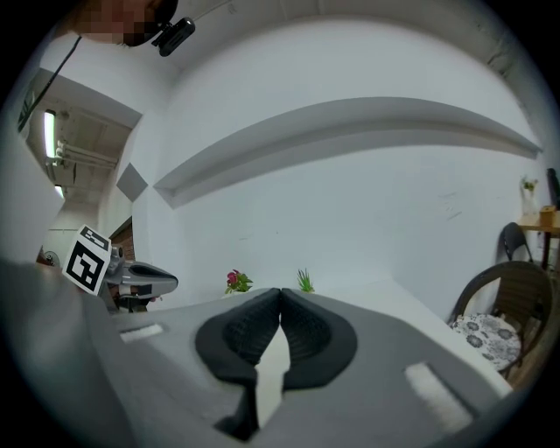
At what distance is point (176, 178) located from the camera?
682 mm

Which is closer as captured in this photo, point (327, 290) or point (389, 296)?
point (389, 296)

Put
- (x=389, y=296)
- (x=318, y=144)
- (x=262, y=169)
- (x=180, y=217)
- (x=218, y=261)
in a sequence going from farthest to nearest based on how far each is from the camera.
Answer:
(x=180, y=217), (x=218, y=261), (x=262, y=169), (x=318, y=144), (x=389, y=296)

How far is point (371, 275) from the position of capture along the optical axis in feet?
1.558

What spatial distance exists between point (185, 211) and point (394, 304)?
3.771 ft

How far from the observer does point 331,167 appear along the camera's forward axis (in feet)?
1.744

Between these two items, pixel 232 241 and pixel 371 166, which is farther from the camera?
pixel 232 241

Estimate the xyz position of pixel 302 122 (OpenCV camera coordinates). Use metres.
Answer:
(0.090, -0.435, 0.492)

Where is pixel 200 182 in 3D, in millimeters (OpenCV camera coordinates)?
(-504, -252, 730)

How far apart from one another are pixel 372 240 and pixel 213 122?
922mm

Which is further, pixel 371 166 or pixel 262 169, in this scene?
pixel 262 169

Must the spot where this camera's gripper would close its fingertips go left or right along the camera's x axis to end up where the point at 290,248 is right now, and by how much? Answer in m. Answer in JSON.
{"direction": "right", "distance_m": 0.048}

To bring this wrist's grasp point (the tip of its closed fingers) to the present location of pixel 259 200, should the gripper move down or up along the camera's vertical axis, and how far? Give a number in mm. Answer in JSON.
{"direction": "up", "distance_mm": 157}

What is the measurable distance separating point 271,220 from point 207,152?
1.525 feet

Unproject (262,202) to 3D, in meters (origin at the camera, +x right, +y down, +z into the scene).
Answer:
(-0.092, -0.095, 0.613)

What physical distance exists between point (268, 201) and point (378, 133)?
0.628m

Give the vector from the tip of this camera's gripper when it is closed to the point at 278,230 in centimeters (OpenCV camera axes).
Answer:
(-0.6, -1.8, 48.1)

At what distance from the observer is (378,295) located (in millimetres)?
373

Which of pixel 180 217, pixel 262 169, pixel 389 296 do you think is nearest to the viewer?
pixel 389 296

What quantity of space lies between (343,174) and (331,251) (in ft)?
1.089

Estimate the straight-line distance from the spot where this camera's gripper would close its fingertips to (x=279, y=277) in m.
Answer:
0.515

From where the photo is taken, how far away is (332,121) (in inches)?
19.20

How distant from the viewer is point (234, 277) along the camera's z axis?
1.701 feet

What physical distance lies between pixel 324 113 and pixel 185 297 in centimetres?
136.2

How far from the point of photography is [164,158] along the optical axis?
0.634m

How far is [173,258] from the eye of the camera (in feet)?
2.488

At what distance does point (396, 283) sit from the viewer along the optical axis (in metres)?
0.440
